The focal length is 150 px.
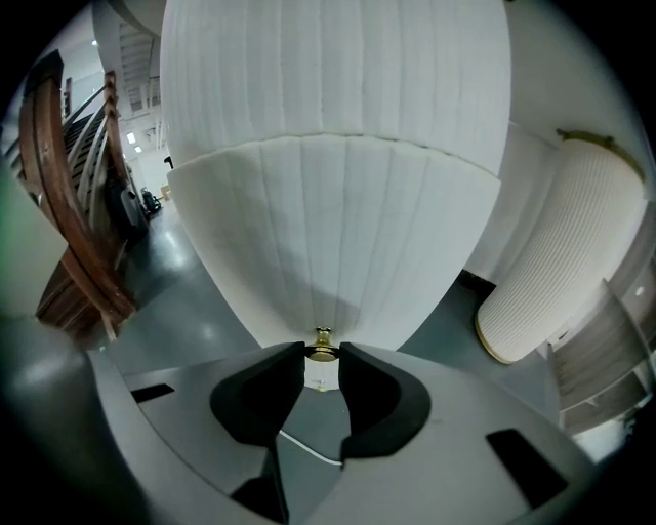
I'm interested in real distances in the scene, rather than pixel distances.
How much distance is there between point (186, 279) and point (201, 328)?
12.71 inches

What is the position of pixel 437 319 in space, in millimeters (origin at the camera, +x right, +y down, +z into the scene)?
(407, 204, 485)

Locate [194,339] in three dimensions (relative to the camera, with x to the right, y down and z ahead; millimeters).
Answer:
(-477, 271, 420)

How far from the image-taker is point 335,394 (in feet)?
1.021

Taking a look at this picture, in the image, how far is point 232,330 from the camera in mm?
459

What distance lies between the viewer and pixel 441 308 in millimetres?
517

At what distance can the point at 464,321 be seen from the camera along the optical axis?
18.10 inches

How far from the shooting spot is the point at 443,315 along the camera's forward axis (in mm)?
494

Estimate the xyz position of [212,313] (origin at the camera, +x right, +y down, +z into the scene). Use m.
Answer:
(-0.441, 0.188, 0.502)

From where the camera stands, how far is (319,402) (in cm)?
29.8

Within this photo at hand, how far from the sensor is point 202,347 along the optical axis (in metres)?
0.404

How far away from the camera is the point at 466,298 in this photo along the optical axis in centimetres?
53.2

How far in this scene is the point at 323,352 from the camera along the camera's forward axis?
10.8 centimetres
